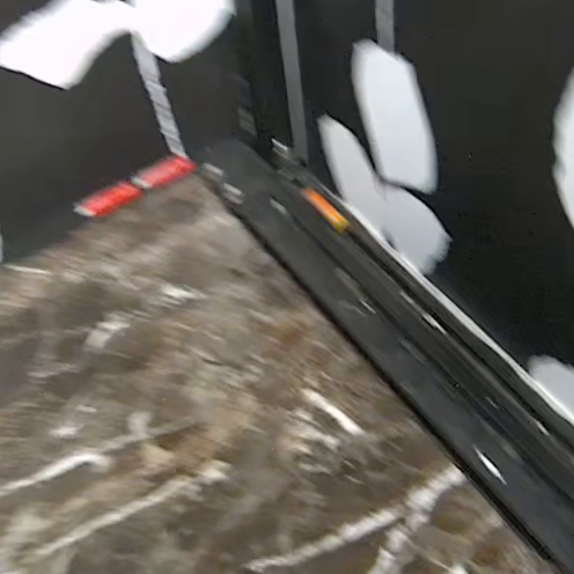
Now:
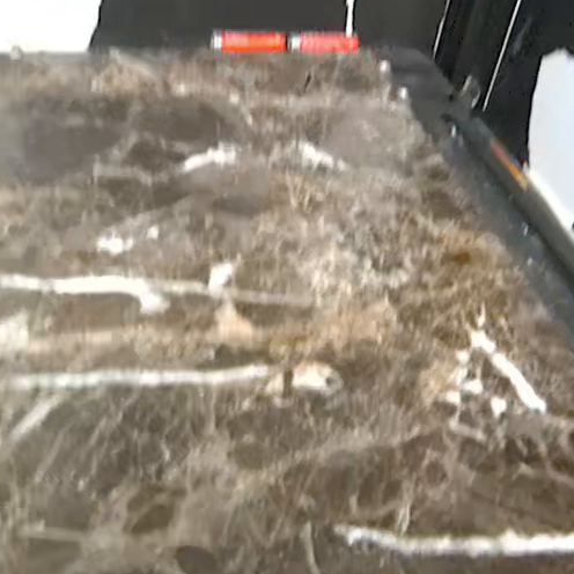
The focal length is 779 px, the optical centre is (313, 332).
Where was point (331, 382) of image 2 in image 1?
[225, 470]
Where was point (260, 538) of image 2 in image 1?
out of view
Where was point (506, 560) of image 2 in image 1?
[349, 544]
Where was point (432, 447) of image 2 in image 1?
[294, 488]
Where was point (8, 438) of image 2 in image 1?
out of view
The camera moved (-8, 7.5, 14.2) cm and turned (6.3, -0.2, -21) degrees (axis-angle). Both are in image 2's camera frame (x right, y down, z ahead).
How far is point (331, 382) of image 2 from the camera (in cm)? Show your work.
Match in image 1: (225, 470)
Lens distortion: small, but non-square pixels can throw off triangulation
Depth ≈ 26.1 cm
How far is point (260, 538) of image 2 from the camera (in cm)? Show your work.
Match in image 1: out of view, so can't triangulate
Depth ≈ 21.8 cm
